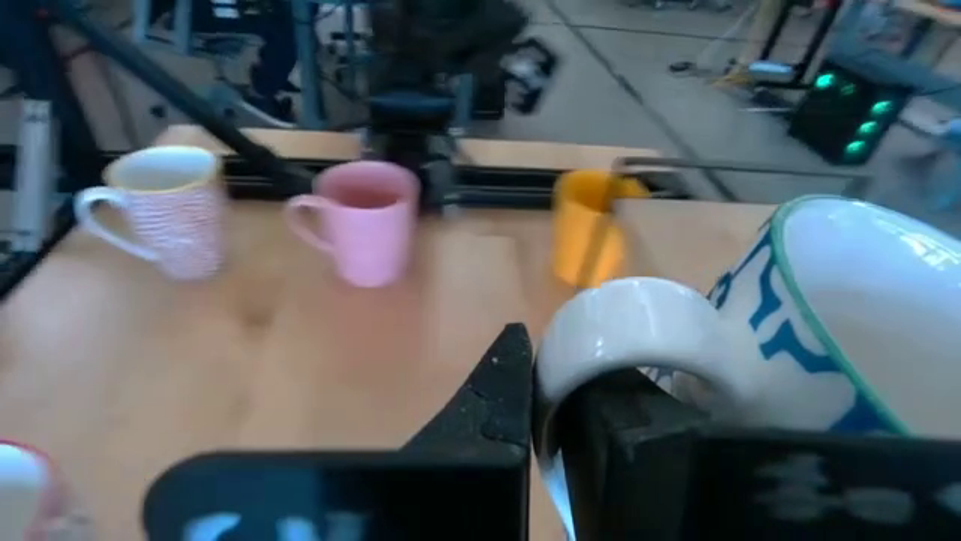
In the robot's view, is the pink mug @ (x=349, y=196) wider than 0.2 m? Answer: No.
In camera terms, the target is the pink handle @ (x=305, y=202): what left/right, up/down and forward/back move should the pink mug @ (x=349, y=196) make to get there? (Unit: m) Answer: Left: 0.035 m, down: 0.009 m and back: 0.020 m.
